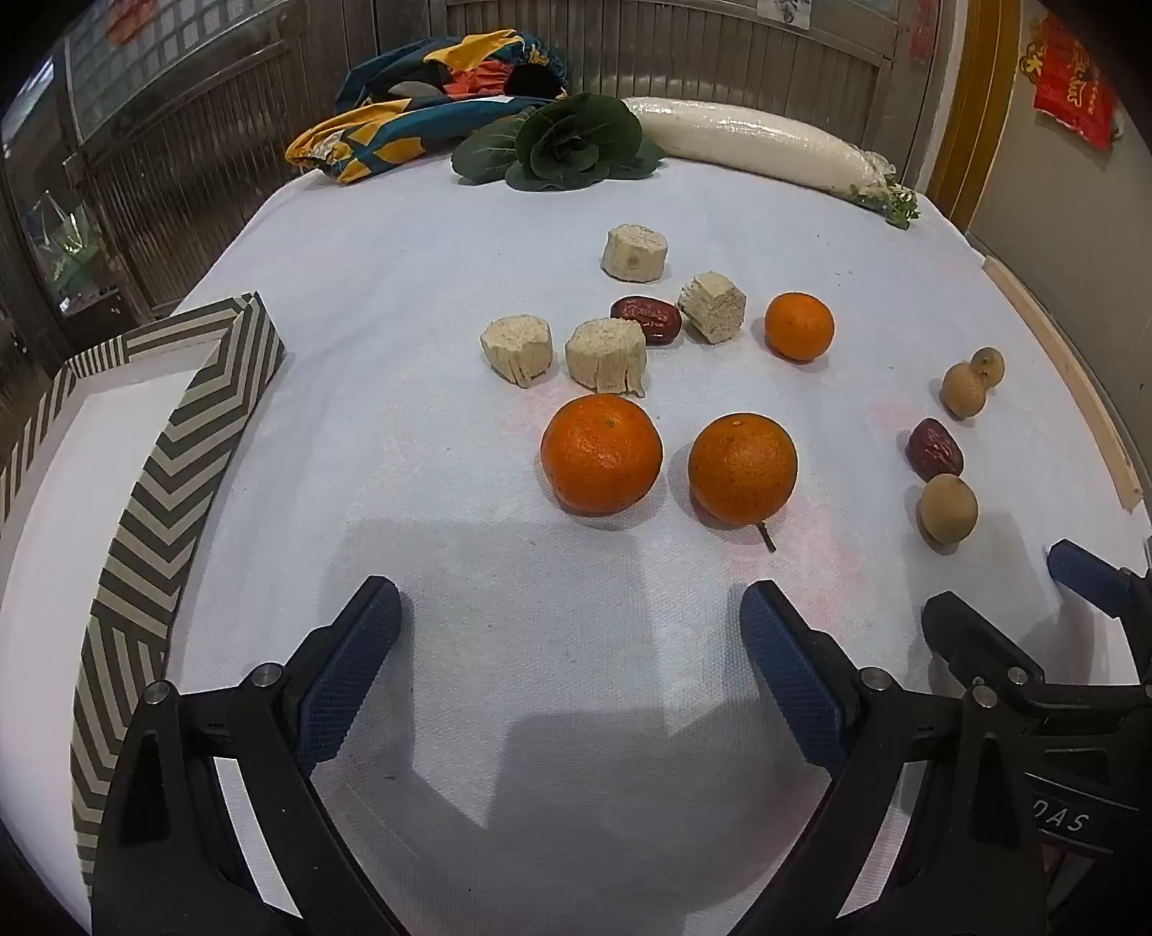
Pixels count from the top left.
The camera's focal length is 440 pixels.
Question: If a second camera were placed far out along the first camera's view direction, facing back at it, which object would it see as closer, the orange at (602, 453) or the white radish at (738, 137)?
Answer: the white radish

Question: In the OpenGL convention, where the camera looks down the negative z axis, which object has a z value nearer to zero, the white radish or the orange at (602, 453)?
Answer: the orange

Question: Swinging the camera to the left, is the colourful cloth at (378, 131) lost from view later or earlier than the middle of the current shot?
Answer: later

